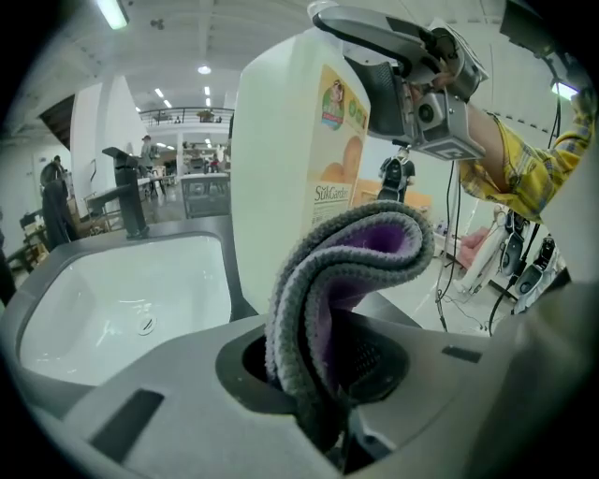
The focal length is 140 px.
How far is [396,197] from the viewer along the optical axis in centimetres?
179.6

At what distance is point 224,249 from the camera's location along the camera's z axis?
0.884ft

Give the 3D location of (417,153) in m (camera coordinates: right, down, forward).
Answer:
(2.575, -1.971, 2.424)

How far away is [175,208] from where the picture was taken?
6.174 feet

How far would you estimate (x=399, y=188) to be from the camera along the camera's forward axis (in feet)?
5.897

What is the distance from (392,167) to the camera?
1.771 metres

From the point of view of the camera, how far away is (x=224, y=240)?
298mm

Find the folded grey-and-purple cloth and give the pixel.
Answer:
(346, 282)

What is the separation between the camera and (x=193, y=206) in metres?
1.958

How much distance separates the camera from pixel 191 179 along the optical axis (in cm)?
159.7

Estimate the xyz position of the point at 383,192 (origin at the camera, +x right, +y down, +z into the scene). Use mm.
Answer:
(1174, -719, 1916)

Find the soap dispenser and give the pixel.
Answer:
(289, 169)
